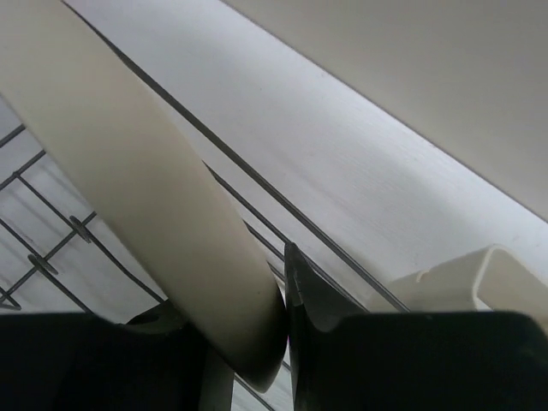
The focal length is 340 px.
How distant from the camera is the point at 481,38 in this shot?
0.21 metres

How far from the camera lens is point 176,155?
0.07 metres

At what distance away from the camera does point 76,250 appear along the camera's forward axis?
0.25m

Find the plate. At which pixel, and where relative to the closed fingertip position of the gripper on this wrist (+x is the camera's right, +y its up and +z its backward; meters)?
(128, 180), offset (-0.023, 0.024, 0.086)

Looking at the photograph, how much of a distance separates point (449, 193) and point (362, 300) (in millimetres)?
135

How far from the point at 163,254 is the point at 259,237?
0.683 feet

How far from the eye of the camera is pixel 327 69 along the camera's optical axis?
31.7 centimetres

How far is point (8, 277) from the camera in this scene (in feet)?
0.80

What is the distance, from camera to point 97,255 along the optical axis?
255 millimetres

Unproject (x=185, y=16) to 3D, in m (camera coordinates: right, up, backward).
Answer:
(-0.083, 0.179, -0.307)

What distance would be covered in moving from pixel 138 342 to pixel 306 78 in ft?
1.02

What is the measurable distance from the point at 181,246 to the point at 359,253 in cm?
23.7

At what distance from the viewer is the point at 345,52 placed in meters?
0.29

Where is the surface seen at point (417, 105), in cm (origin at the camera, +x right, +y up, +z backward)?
(12.6, 9.0, -29.0)

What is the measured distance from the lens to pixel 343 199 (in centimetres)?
29.3

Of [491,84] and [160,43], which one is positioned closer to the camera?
[491,84]

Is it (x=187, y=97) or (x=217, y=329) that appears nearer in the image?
(x=217, y=329)

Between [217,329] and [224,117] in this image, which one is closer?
[217,329]
